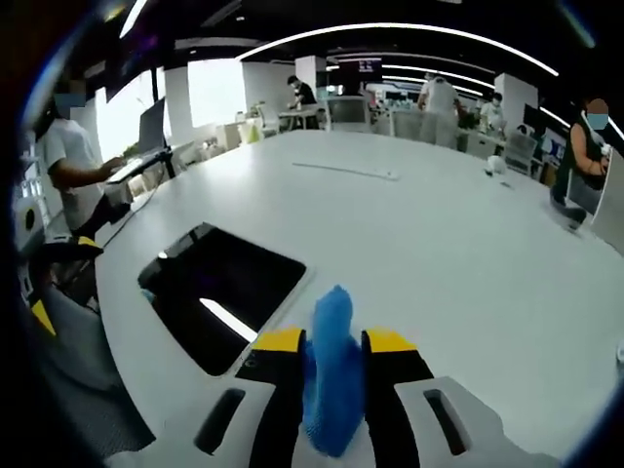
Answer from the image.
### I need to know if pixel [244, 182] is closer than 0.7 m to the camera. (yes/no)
Yes.

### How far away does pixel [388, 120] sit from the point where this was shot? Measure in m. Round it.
About 2.2 m.

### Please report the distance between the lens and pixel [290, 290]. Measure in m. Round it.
About 0.2 m.

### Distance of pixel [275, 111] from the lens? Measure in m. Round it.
About 3.1 m.

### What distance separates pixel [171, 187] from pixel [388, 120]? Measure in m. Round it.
About 2.5 m.

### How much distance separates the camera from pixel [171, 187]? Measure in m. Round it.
About 0.5 m.

